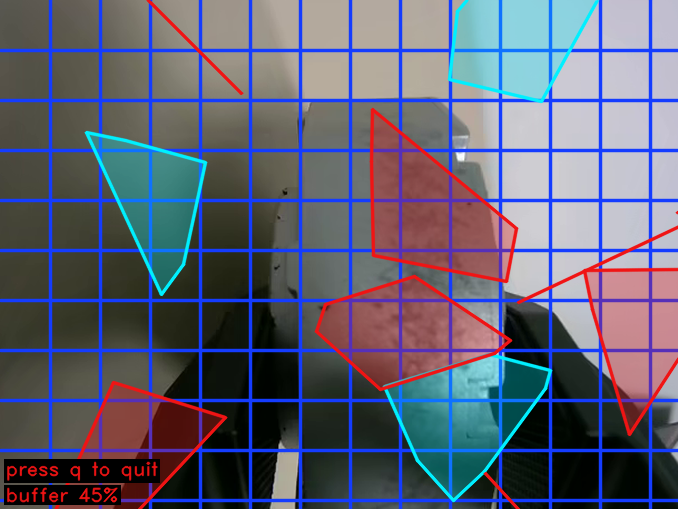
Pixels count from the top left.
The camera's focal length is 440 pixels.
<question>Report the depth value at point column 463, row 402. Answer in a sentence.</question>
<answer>The depth is 6.2 cm.</answer>
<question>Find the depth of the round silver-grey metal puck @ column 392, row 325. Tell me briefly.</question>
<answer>About 6.3 cm from the camera.</answer>
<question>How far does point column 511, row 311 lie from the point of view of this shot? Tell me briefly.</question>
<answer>About 7.6 cm.</answer>
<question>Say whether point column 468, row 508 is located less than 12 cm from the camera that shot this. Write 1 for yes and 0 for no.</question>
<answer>1</answer>
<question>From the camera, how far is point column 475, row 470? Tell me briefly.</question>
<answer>About 6.3 cm from the camera.</answer>
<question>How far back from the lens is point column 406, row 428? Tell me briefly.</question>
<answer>6.2 cm from the camera.</answer>
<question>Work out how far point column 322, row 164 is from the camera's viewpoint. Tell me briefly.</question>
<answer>Maybe 7.4 cm.</answer>
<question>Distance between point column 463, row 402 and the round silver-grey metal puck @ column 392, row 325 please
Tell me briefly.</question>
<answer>About 1.5 cm, straight-line.</answer>
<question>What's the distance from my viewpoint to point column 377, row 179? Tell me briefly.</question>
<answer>Roughly 7.2 cm.</answer>
